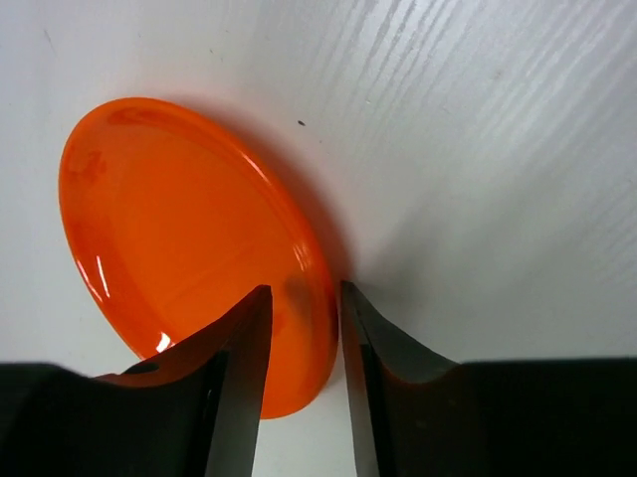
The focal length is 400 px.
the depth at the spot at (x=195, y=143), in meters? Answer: 0.143 meters
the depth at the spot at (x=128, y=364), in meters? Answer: 0.260 meters
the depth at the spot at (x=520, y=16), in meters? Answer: 0.093 meters
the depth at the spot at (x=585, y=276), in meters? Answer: 0.110 meters
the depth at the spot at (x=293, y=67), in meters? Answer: 0.124 meters
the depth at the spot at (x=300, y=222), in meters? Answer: 0.134 meters
